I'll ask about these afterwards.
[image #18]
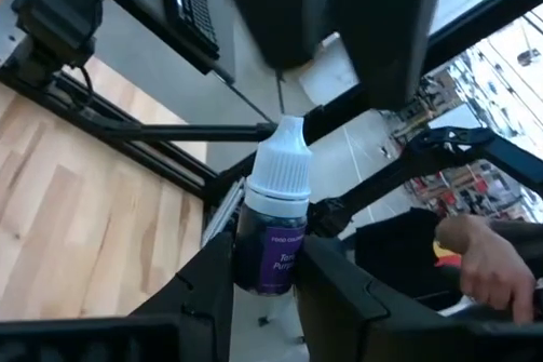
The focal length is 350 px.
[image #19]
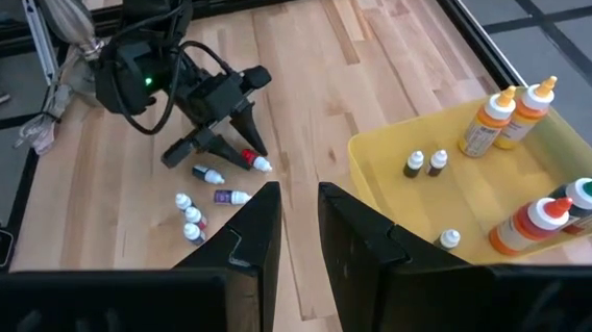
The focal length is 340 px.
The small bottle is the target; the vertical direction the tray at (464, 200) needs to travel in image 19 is up.
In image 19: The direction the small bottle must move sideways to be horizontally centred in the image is left.
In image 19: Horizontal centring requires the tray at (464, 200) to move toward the left.
